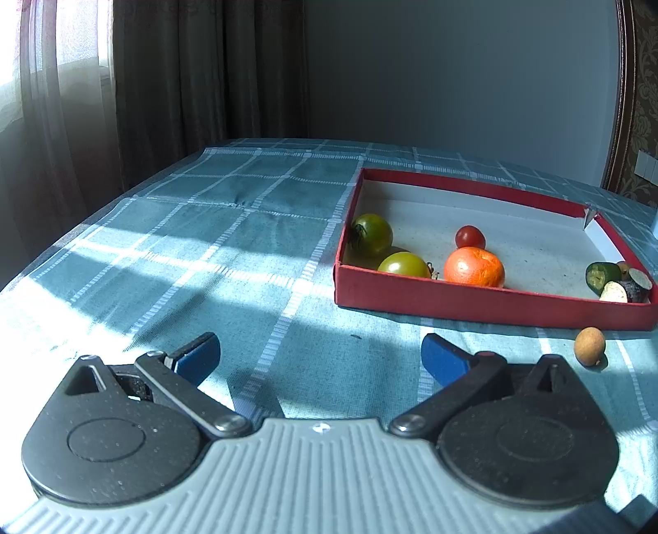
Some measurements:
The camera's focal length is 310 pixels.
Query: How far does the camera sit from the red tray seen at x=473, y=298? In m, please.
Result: 0.169 m
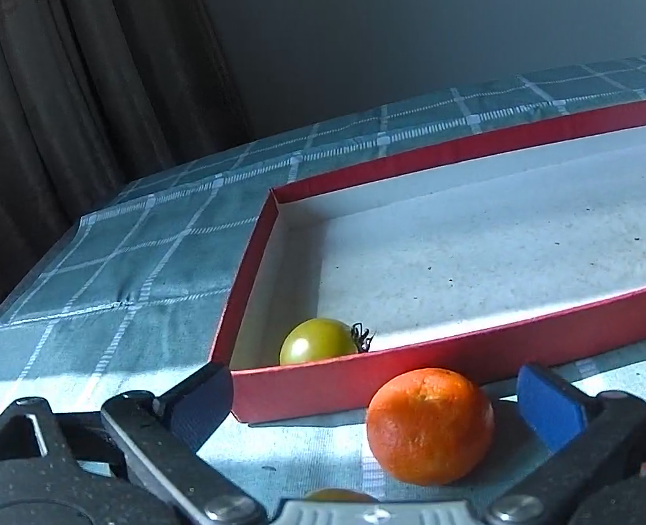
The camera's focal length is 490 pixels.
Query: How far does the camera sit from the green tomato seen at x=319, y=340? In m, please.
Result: 0.197 m
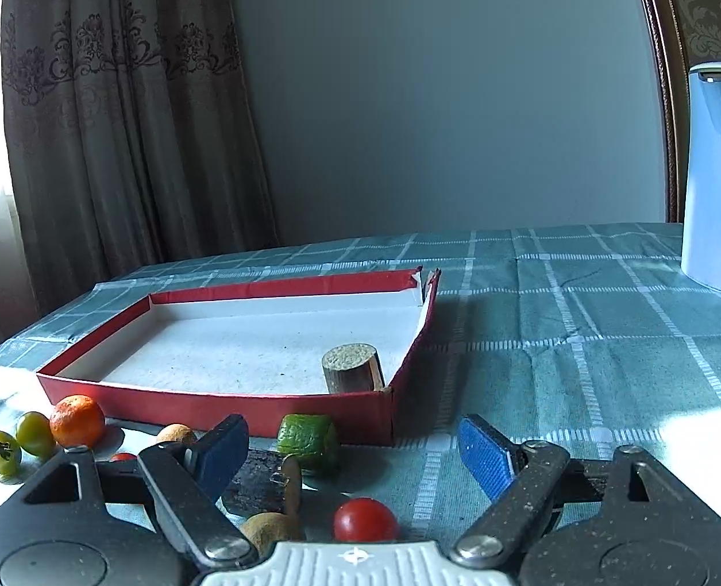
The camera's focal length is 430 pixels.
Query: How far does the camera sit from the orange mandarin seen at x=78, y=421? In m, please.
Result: 0.236 m
